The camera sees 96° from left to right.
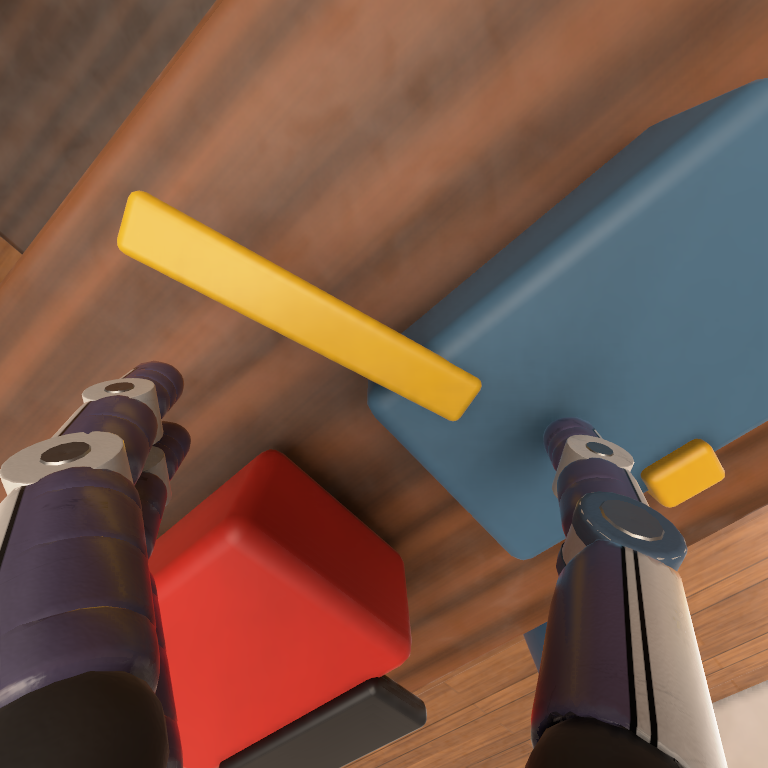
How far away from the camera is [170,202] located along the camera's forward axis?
0.551ft

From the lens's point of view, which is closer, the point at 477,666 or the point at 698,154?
the point at 698,154

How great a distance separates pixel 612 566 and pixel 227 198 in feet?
0.66

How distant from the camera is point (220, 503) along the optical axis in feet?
0.58

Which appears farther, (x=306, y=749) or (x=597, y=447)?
(x=306, y=749)

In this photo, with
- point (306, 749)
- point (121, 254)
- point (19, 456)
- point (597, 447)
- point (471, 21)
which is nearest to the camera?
point (19, 456)

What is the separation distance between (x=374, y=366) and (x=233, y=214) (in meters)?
0.11

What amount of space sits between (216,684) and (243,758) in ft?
0.22

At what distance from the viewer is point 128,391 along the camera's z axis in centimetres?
9.3

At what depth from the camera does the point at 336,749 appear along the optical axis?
7.85 inches

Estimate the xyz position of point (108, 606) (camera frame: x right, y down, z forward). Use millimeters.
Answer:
(-33, 27, 41)

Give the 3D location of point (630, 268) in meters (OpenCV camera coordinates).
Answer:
(0.089, -0.042, 0.124)

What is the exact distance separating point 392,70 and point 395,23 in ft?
0.05

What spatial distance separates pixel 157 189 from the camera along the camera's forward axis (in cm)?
16.6

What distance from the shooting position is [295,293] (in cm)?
12.0

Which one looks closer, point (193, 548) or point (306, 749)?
point (193, 548)

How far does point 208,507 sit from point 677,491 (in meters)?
0.23

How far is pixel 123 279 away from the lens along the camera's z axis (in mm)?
180

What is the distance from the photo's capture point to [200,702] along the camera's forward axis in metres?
0.19

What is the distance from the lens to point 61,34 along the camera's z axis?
0.42m

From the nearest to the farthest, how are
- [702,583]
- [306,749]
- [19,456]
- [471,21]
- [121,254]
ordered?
[19,456] < [471,21] < [121,254] < [306,749] < [702,583]

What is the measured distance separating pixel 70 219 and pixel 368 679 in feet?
0.93

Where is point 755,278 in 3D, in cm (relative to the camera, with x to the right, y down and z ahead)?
(13.7, -3.9, 12.6)
